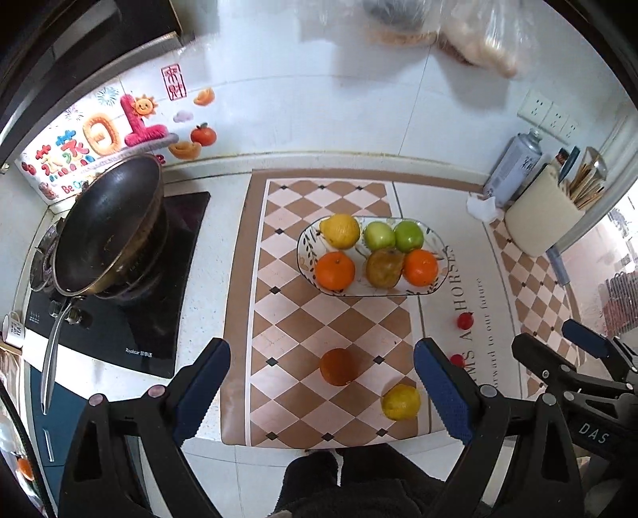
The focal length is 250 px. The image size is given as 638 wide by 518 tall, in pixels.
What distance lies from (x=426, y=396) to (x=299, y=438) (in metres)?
0.210

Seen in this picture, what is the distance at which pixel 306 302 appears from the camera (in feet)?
1.311

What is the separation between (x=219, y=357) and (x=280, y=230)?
0.381 metres

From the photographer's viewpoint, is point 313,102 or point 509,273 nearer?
point 313,102

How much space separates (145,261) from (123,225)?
0.153m

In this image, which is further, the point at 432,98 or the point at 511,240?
the point at 511,240

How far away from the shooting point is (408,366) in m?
0.355

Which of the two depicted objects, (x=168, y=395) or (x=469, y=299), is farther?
(x=469, y=299)

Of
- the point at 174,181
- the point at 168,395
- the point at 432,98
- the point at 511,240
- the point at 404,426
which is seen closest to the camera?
the point at 168,395

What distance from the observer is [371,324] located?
0.386 metres

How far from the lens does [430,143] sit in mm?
472

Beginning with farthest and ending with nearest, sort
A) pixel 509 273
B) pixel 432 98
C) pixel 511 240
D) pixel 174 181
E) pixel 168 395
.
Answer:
pixel 174 181
pixel 511 240
pixel 509 273
pixel 432 98
pixel 168 395

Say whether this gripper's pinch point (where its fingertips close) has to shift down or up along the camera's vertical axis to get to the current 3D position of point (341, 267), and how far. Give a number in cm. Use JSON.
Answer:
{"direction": "up", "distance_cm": 4.0}

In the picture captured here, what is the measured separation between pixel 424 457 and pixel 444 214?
44.97 inches

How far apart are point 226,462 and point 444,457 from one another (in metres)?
1.093

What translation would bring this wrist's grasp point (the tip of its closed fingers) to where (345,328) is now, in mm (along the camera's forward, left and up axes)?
(251, -40, -59)

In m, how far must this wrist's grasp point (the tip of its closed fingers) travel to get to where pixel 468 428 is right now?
0.091

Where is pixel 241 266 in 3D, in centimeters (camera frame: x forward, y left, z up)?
(42.3, 14.2, 0.7)

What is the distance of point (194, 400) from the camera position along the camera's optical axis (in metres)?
0.073

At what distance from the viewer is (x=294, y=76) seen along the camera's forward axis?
33.6 centimetres

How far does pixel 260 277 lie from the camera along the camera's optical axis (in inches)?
16.36

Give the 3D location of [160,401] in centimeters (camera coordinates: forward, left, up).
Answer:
(6.2, 5.5, -4.5)

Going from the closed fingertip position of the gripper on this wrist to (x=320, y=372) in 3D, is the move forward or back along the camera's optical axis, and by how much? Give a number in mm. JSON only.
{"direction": "forward", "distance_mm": 192}

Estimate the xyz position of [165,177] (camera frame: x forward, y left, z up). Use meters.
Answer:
(0.507, 0.401, 0.240)

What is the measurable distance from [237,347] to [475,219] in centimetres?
58.4

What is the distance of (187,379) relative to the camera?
0.076 meters

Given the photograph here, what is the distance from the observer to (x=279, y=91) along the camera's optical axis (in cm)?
36.4
